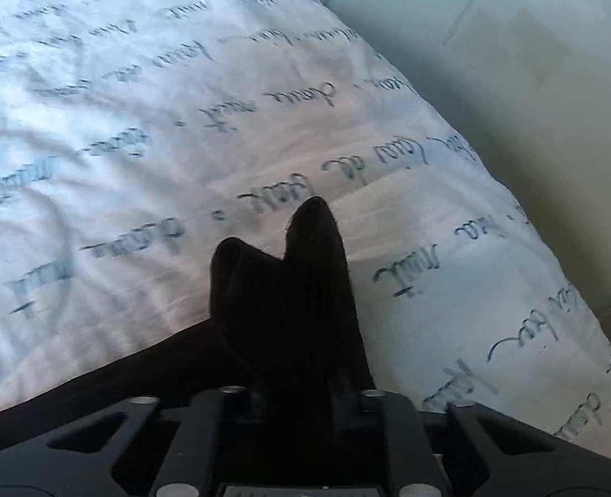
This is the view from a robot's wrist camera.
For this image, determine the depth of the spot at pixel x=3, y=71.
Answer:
20.5 cm
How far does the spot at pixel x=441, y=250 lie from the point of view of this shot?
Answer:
21.1 cm
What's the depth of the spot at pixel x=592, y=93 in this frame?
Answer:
40.4 cm
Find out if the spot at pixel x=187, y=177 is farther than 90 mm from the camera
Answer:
Yes
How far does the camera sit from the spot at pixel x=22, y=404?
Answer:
12.0 cm
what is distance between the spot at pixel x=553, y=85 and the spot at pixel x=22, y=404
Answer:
61.2 cm
